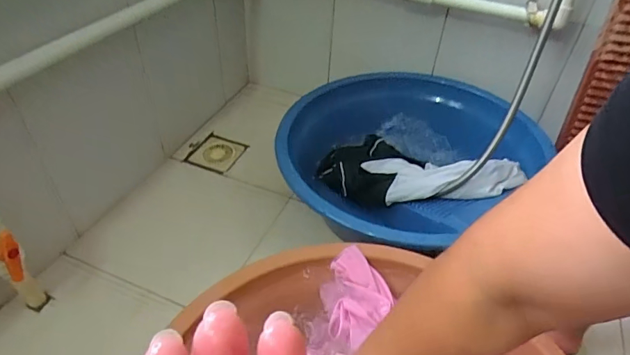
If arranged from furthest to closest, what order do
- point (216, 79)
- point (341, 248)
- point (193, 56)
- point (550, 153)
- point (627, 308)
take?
point (216, 79) → point (193, 56) → point (550, 153) → point (341, 248) → point (627, 308)

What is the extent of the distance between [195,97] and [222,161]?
272 mm

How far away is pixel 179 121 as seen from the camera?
121.1 centimetres

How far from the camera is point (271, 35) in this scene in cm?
127.6

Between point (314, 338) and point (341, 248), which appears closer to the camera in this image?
point (314, 338)

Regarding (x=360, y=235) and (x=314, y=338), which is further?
(x=360, y=235)

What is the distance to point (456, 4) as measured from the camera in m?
0.85

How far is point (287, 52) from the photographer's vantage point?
1358 millimetres

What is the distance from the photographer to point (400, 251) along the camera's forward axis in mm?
600

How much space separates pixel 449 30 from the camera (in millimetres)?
917

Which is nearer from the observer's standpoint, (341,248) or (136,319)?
(341,248)

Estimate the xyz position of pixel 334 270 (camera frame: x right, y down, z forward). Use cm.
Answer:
(2.6, 12.5, 58.5)

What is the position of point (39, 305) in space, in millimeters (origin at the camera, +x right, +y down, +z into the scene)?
(-438, 204, 691)

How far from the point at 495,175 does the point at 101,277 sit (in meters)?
0.69

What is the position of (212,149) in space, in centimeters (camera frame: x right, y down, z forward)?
(-24.2, -6.6, 102.5)

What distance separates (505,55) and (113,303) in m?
0.91

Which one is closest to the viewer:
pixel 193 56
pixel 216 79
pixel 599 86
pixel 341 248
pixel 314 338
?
pixel 314 338

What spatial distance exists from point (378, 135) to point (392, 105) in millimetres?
74

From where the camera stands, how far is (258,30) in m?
1.25

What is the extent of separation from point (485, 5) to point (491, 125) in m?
0.24

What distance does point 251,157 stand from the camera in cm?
101.4

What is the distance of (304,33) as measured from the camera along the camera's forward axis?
1269 mm

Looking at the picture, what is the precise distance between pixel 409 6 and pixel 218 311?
905 millimetres
